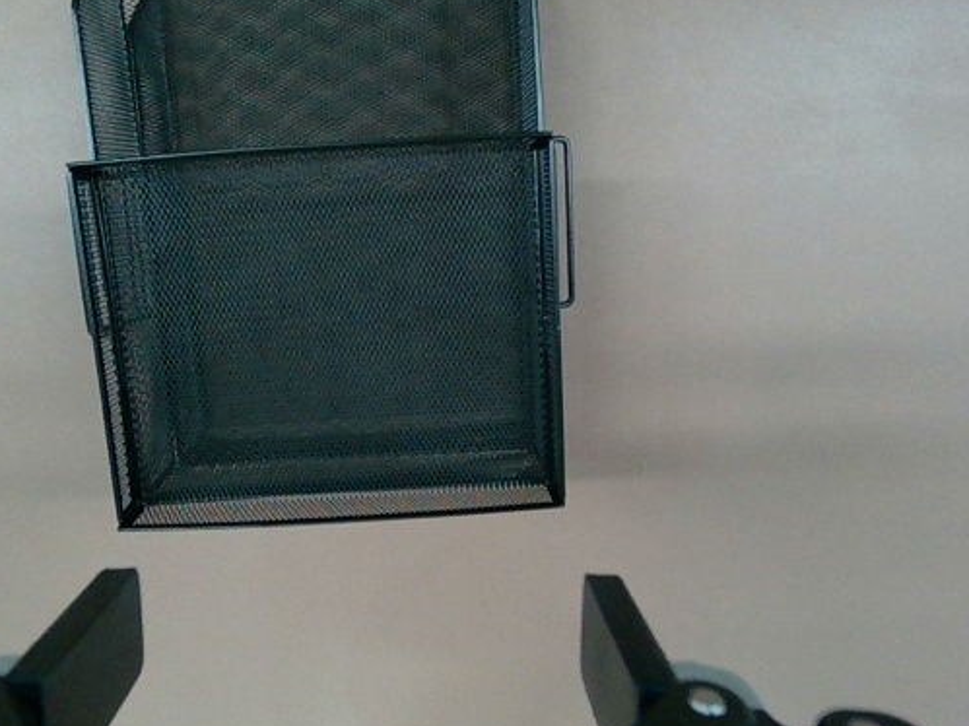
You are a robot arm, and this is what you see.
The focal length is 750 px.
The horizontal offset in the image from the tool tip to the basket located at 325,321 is 5 centimetres to the left.
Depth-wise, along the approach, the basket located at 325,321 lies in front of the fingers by 38 centimetres.
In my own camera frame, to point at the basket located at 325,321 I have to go up.
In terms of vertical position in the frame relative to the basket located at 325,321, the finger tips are further down.
